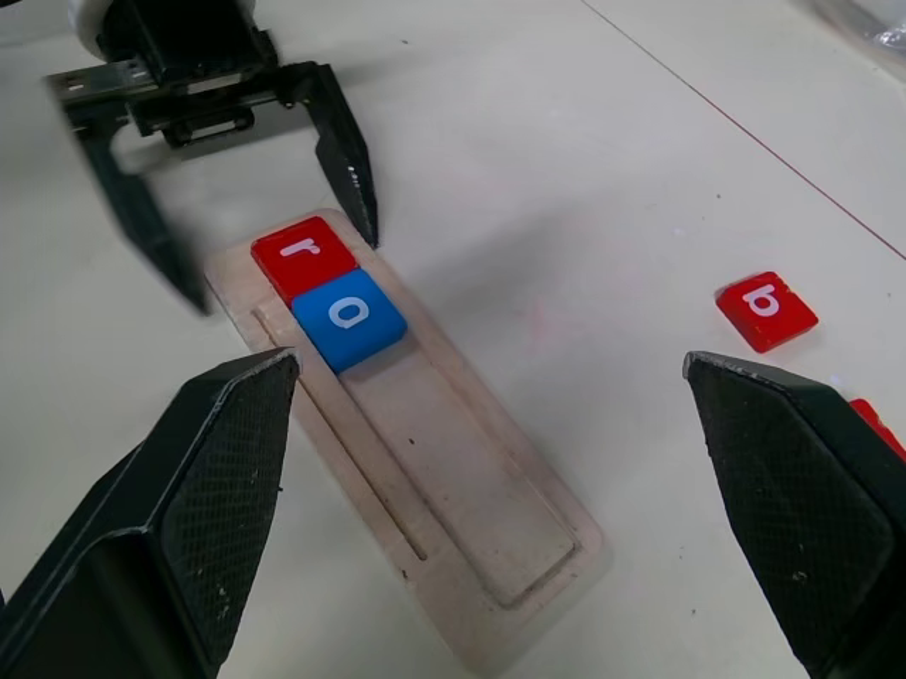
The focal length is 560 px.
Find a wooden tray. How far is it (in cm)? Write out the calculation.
Location: (467, 509)
Endpoints: (335, 473), (477, 377)
Span in the image = √((477 − 335)² + (473 − 377)²) = 171 px
Actual span ≈ 6.2 cm
Depth = focal length × actual span / span in the image = 560 × 6.2 / 171 = 20.3 cm
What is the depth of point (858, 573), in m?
0.061
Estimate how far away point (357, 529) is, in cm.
18.5
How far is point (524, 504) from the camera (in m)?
0.193
